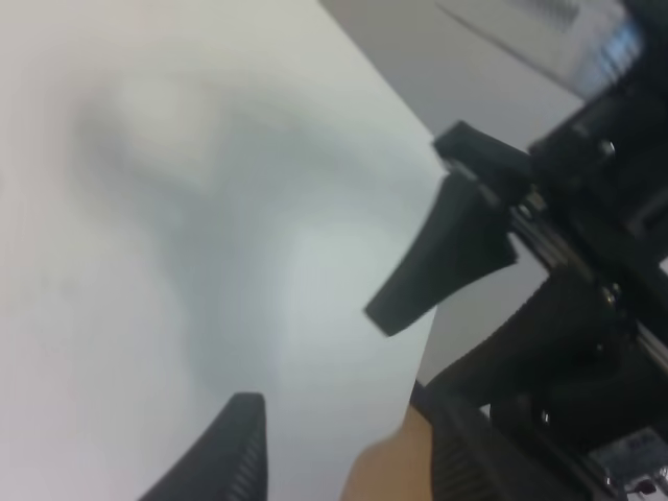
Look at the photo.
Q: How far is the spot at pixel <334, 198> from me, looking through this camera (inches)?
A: 19 inches
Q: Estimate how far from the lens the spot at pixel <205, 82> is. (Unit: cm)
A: 43 centimetres
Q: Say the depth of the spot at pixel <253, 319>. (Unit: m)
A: 0.36 metres
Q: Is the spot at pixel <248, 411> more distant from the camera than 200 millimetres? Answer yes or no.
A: no
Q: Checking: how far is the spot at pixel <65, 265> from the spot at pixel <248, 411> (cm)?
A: 21 centimetres
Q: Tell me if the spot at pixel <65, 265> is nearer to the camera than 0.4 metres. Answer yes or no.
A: yes
